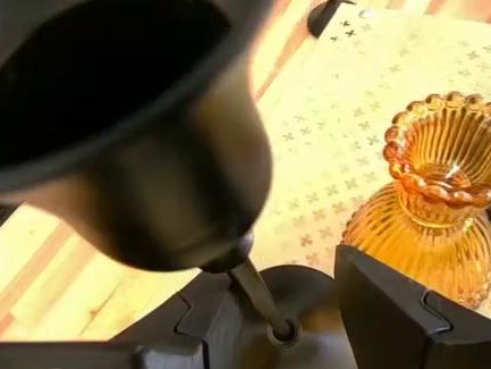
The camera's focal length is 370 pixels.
The stand near (298, 368) is located 7 centimeters from the end effector's fingertips.
